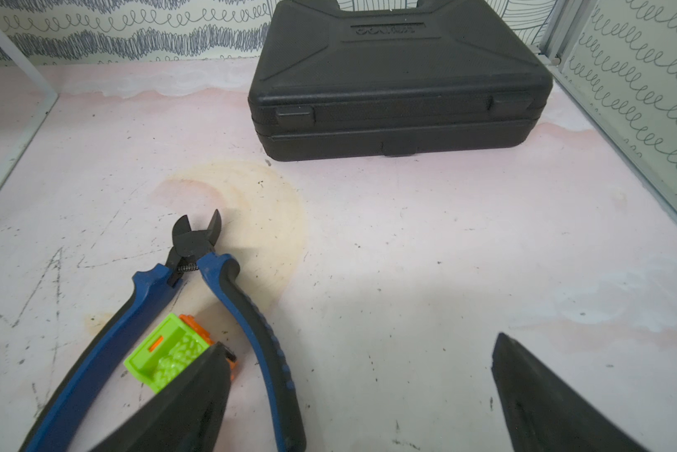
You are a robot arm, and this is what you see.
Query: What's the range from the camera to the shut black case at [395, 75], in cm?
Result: 21.0
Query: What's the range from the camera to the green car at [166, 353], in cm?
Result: 13.0
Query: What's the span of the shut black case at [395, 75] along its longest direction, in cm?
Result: 22.1
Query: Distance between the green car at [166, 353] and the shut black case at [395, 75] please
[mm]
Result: 209
